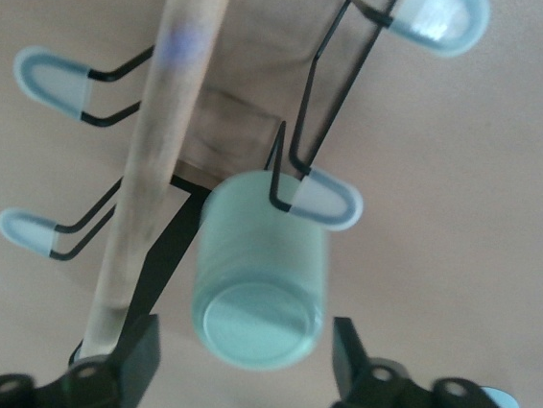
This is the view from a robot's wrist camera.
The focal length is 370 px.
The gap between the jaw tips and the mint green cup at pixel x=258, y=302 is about 1.5 cm.
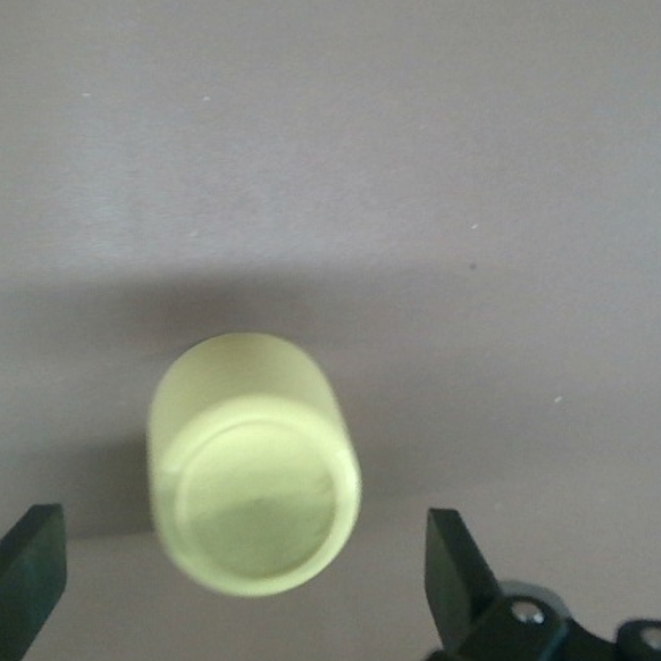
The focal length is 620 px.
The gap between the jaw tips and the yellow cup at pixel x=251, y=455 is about 1.8 cm.
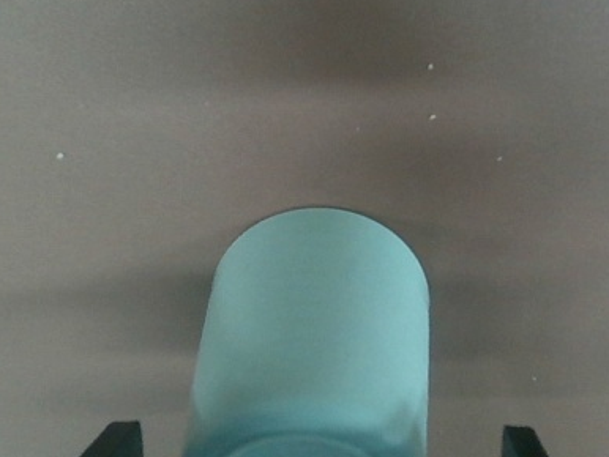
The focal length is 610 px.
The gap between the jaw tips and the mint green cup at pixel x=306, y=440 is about 3.9 cm.
